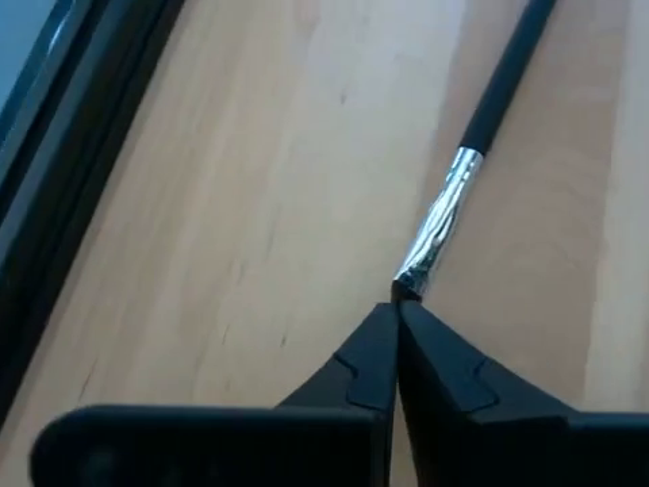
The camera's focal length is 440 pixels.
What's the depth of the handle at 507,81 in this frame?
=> about 4.6 inches
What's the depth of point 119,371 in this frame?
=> about 4.7 inches
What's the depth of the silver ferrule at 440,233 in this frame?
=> about 4.3 inches
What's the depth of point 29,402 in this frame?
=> about 4.8 inches
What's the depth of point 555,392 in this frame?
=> about 3.6 inches
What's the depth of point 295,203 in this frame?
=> about 4.8 inches
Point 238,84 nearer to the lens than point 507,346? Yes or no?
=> no
